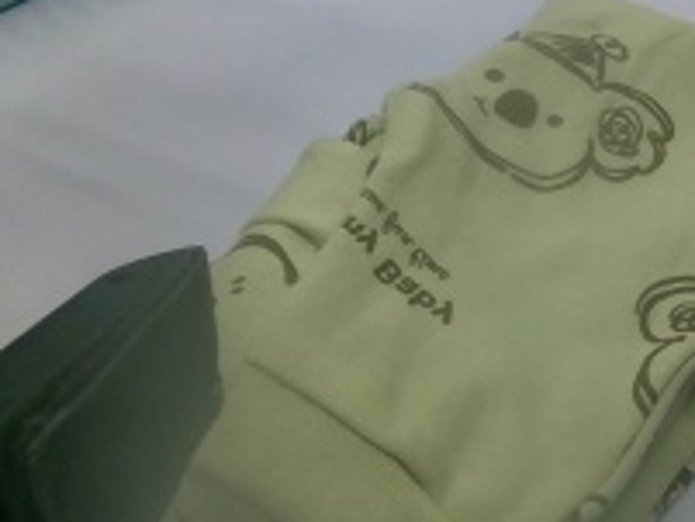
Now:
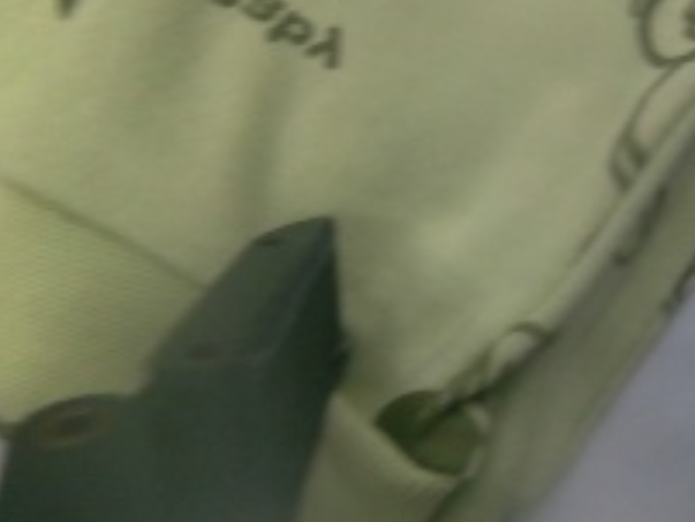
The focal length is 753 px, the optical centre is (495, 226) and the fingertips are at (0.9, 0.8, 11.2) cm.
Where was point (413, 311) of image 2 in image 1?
[514, 478]
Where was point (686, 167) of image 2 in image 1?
[675, 410]
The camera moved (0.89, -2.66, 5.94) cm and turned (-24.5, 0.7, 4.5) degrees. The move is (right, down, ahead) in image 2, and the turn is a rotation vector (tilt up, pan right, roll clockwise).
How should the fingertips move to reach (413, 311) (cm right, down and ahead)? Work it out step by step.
Match in image 1: (514, 478)
Lens distortion: small
Without the rotation = (514, 478) rotated by (24.5, -0.7, -4.5) degrees = (510, 145)
Parallax in y = 145 - 311 = -166 px
Pixels from centre = 145 - 226 = -81 px
Depth = (focal length * move down - pixels from centre * move ahead) / parallax = (753 * (-2.66) - (-81) * 5.94) / (-166) = (-2002.98 - (-481.14)) / (-166) = -1521.84 / (-166) = 9.2 cm
Right of the camera = (x - centre x) * depth / focal length = (413 - 495) * 9.2 / 753 = -1.0 cm
Down from the camera = (y - centre y) * depth / focal length = (311 - 226) * 9.2 / 753 = 1.0 cm
Offset = (right, down, depth) - fingertips = (-1.0, 1.0, 9.2) - (0.9, 0.8, 11.2) = (-1.9, 0.2, -2.0) cm
Between the fingers? yes
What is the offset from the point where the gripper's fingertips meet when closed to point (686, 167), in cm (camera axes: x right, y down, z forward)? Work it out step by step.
Match in image 1: (675, 410)
Lens distortion: small
Without the rotation = (675, 410) rotated by (24.5, -0.7, -4.5) degrees = (665, 69)
Parallax in y = 69 - 167 = -98 px
Pixels from centre = 69 - 226 = -157 px
Depth = (focal length * move down - pixels from centre * move ahead) / parallax = (753 * (-2.66) - (-157) * 5.94) / (-98) = (-2002.98 - (-932.58)) / (-98) = -1070.4 / (-98) = 10.9 cm
Right of the camera = (x - centre x) * depth / focal length = (686 - 495) * 10.9 / 753 = 2.8 cm
Down from the camera = (y - centre y) * depth / focal length = (167 - 226) * 10.9 / 753 = -0.9 cm
Offset = (right, down, depth) - fingertips = (2.8, -0.9, 10.9) - (0.9, 0.8, 11.2) = (1.9, -1.7, -0.3) cm
Between the fingers? maybe
